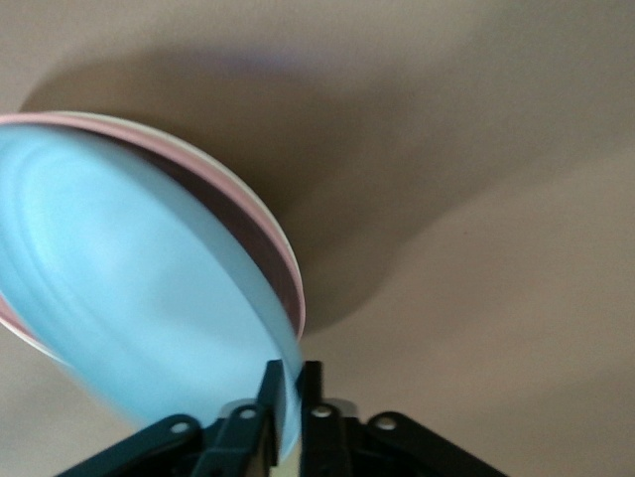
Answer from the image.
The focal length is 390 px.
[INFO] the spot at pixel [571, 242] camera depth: 0.202 m
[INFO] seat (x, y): can't see any seat
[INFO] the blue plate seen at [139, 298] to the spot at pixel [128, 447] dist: 0.093 m
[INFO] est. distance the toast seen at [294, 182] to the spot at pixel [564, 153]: toast not visible
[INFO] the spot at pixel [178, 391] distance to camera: 0.202 m
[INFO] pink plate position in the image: [198, 154]
